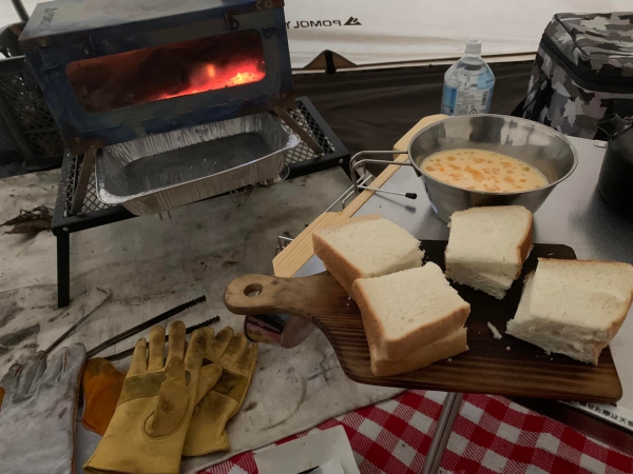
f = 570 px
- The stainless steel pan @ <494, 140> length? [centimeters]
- 23.8 cm
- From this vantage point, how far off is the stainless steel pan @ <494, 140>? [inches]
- 24.5 in
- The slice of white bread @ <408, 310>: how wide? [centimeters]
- 9.1 cm
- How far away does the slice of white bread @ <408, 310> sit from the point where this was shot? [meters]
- 0.508 m
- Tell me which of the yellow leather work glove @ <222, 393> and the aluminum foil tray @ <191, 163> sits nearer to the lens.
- The yellow leather work glove
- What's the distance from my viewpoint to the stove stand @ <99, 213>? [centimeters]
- 87.4 cm
